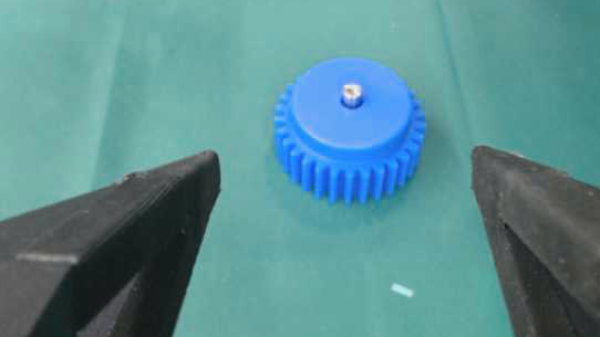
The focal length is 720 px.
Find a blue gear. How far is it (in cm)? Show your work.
Position in the image: (345, 153)
Endpoints: (276, 130), (424, 130)
Size in pixels = 424 - 276 = 148 px
Real size: about 8.9 cm
Depth = focal length * real size / size in pixels = 720 * 8.9 / 148 = 43.3 cm
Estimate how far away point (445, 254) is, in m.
0.406
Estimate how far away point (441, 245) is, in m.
0.410
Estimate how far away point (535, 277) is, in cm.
13.1
